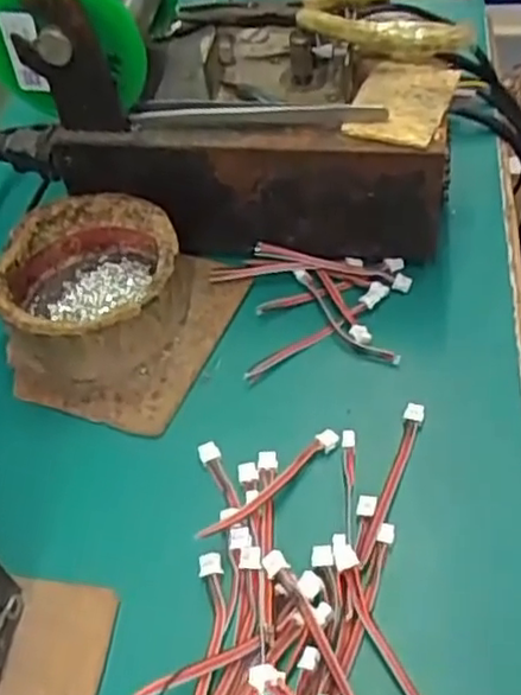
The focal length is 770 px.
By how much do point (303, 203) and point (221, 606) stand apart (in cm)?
18.3

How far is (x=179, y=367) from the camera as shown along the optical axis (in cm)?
34.9

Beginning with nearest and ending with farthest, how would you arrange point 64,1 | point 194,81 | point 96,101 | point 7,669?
1. point 7,669
2. point 64,1
3. point 96,101
4. point 194,81

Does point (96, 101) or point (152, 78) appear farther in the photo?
point (152, 78)

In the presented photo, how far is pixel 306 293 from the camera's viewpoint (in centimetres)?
37.0

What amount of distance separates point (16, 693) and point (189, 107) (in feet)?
0.813

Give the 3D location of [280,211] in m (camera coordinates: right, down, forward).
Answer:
(0.010, -0.064, 0.364)

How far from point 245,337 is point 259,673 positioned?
0.569 feet

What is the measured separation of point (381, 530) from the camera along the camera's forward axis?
289 mm

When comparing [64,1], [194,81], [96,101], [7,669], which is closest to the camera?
[7,669]

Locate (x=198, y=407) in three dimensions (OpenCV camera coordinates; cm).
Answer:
(-2.7, 2.6, 33.7)

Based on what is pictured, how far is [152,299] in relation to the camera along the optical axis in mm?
332

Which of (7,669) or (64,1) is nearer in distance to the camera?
(7,669)

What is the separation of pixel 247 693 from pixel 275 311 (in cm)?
17.2

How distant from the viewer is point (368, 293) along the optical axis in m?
0.364

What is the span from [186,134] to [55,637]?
0.214 meters

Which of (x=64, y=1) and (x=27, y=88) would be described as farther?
(x=27, y=88)

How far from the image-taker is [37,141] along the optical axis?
1.255 ft

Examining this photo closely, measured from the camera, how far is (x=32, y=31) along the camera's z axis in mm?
321

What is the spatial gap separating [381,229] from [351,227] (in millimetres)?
14

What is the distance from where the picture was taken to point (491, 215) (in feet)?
1.505

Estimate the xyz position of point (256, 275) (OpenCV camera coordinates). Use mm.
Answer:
(-2, -35, 376)

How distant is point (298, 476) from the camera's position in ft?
1.019
